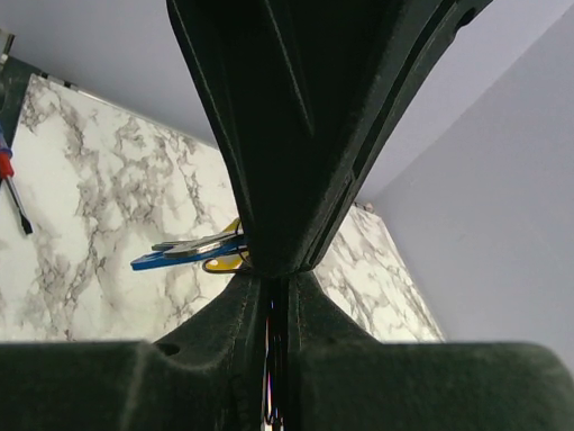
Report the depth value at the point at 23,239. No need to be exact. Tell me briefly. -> About 0.41 m.
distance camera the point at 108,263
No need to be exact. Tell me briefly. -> 0.45 m.
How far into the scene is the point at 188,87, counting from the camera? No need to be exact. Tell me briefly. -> Depth: 0.71 m.
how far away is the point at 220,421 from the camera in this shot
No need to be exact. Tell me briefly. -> Around 0.06 m.
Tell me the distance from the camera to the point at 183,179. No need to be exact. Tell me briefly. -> Estimated at 0.62 m.
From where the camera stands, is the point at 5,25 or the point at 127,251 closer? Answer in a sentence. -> The point at 127,251 is closer.
